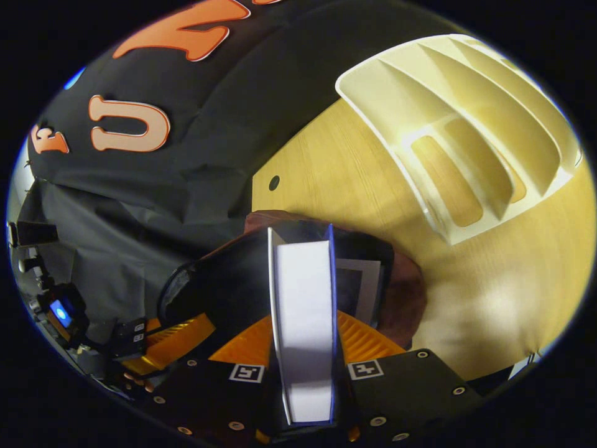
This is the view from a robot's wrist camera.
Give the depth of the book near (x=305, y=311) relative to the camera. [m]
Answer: 0.101 m or so.
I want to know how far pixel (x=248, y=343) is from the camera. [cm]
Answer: It's roughly 9.4 cm from the lens.
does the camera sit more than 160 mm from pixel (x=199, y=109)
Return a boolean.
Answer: true
